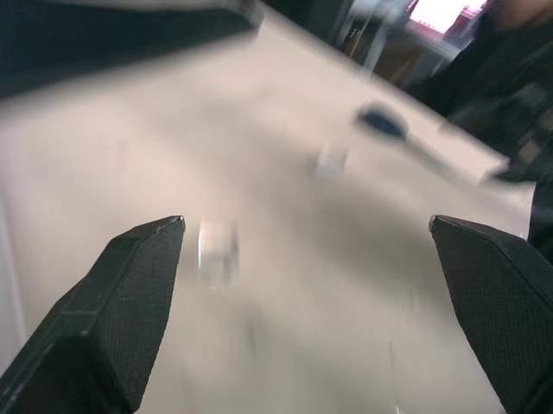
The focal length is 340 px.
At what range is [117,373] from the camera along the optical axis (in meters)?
0.061

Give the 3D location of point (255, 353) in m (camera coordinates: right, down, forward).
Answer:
(-0.014, 0.093, 0.218)

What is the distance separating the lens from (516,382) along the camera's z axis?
0.064m

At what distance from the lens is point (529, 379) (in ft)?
0.203

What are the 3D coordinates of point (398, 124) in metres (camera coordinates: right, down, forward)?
(0.183, -0.126, 0.511)

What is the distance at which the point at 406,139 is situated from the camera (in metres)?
0.502

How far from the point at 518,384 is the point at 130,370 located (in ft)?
0.243

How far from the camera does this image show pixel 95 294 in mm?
60

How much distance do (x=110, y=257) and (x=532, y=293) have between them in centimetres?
8.2

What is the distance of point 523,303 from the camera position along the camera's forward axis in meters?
0.063

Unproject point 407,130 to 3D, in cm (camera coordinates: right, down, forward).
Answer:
(19.8, -11.8, 51.6)

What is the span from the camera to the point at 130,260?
68mm

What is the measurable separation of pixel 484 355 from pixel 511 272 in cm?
2.1

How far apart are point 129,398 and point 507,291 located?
0.077 meters

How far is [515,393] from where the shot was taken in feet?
0.210

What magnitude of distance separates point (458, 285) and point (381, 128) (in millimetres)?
445

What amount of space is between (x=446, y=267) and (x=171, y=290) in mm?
75

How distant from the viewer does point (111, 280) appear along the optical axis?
63 millimetres
